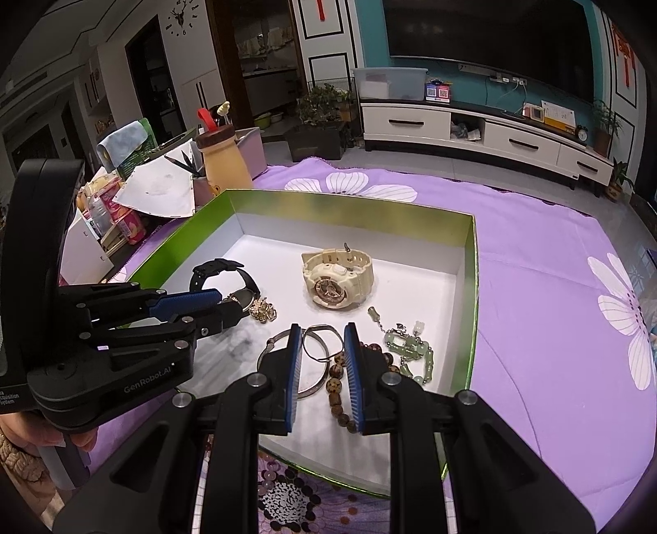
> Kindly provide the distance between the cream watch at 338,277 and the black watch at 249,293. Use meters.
I'd say 0.100 meters.
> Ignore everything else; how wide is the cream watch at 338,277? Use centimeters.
Looks like 5.8 centimeters.
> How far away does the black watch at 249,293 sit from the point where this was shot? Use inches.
Its depth is about 9.7 inches.
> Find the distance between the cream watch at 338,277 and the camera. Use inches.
About 7.9 inches from the camera.
